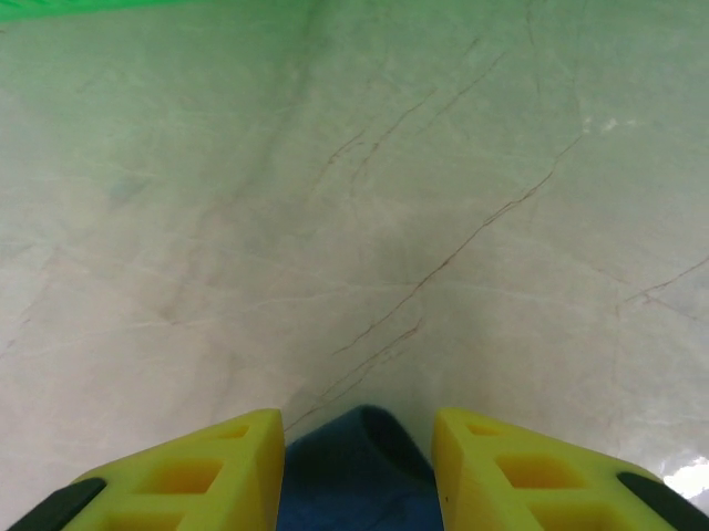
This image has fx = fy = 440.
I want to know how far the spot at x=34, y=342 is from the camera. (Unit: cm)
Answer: Depth: 12.2 centimetres.
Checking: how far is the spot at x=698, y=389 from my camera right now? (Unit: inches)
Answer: The depth is 3.6 inches.
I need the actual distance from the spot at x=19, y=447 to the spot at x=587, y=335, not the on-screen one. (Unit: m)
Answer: The distance is about 0.154 metres.
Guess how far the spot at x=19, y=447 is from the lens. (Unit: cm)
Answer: Roughly 12.3 centimetres from the viewpoint.
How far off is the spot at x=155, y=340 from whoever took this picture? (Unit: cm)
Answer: Approximately 11.5 centimetres.
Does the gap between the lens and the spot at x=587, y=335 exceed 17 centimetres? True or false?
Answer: false
